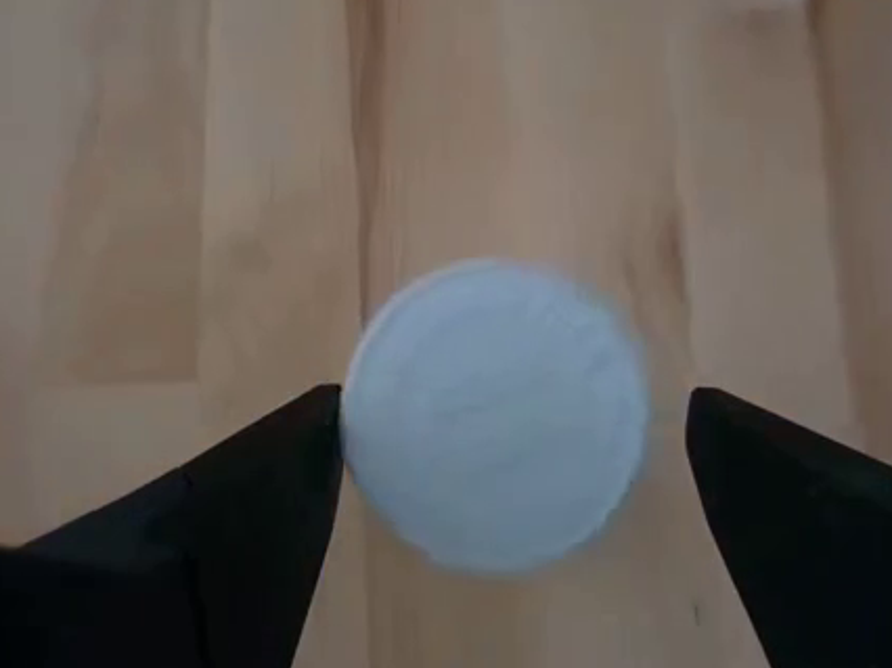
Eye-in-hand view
**The white-capped bottle is how far from the camera (cm)? A rough figure will do. Leave out the unit.**
10

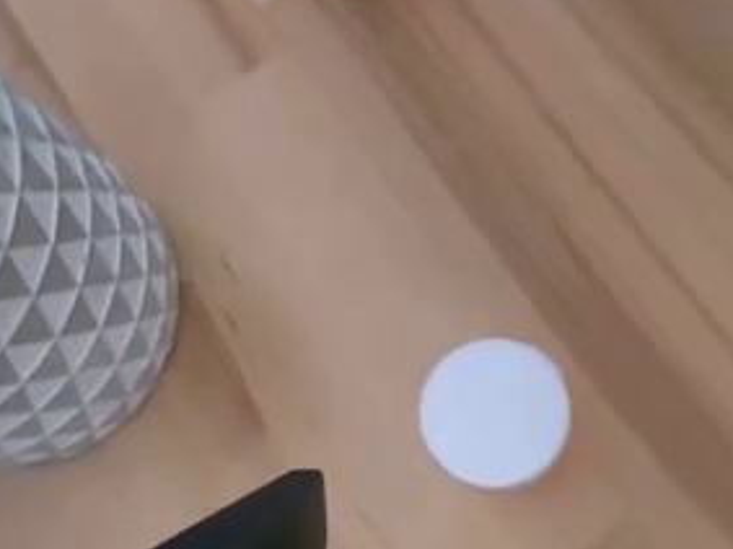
**The white-capped bottle is how far from the camera (cm)? A rough figure will do. Leave out the unit.**
25

